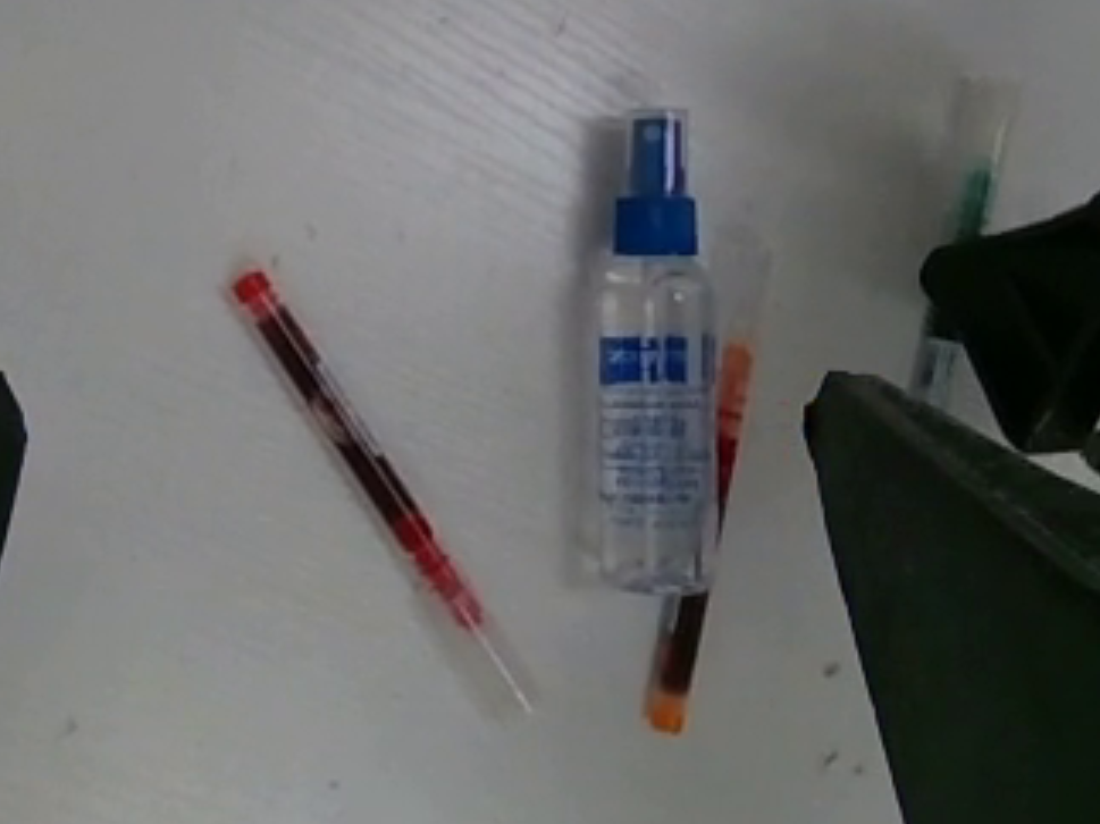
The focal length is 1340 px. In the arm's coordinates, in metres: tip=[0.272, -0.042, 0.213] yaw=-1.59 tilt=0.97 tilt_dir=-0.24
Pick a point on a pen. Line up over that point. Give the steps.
Pen: at (257, 294)
Where the gripper would land: (206, 351)
Gap right in the picture ≈ 0.013 m
Gap up in the picture ≈ 0.014 m
Picture right, in the arm's axes = (cos(yaw), sin(yaw)) = (cos(-1.59), sin(-1.59)) = (-0.019, -1.000)
Picture up, in the arm's axes = (-sin(yaw), cos(yaw)) = (1.000, -0.019)
Move = gap right × picture right + gap up × picture up = 0.013 × (-0.019, -1.000) + 0.014 × (1.000, -0.019) = (0.014, -0.013) m
Target = tip + move = (0.272, -0.042) + (0.014, -0.013) = (0.286, -0.055) m
Distance to move = √(0.014² + (-0.013)²) = 0.019 m
Lined up to begin with (within 0.02 m)? 0.019 < 0.02, so yes
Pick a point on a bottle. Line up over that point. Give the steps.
Bottle: at (655, 488)
Where the gripper would land: (206, 351)
Gap right in the picture ≈ 0.118 m
Gap up in the picture ≈ -0.038 m
Picture right, in the arm's axes = (cos(yaw), sin(yaw)) = (cos(-1.59), sin(-1.59)) = (-0.019, -1.000)
Picture up, in the arm's axes = (-sin(yaw), cos(yaw)) = (1.000, -0.019)
Move = gap right × picture right + gap up × picture up = 0.118 × (-0.019, -1.000) + (-0.038) × (1.000, -0.019) = (-0.040, -0.117) m
Target = tip + move = (0.272, -0.042) + (-0.040, -0.117) = (0.232, -0.159) m
Distance to move = √((-0.040)² + (-0.117)²) = 0.124 m
Lined up to begin with (within 0.02 m)? 0.124 ≥ 0.02, so no
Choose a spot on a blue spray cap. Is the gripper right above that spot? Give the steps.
Blue spray cap: at (655, 216)
Where the gripper would land: (206, 351)
Gap right in the picture ≈ 0.116 m
Gap up in the picture ≈ 0.035 m
Picture right, in the arm's axes = (cos(yaw), sin(yaw)) = (cos(-1.59), sin(-1.59)) = (-0.019, -1.000)
Picture up, in the arm's axes = (-sin(yaw), cos(yaw)) = (1.000, -0.019)
Move = gap right × picture right + gap up × picture up = 0.116 × (-0.019, -1.000) + 0.035 × (1.000, -0.019) = (0.033, -0.117) m
Target = tip + move = (0.272, -0.042) + (0.033, -0.117) = (0.305, -0.159) m
Distance to move = √(0.033² + (-0.117)²) = 0.122 m
Lined up (within 0.02 m)? 0.122 ≥ 0.02, so no
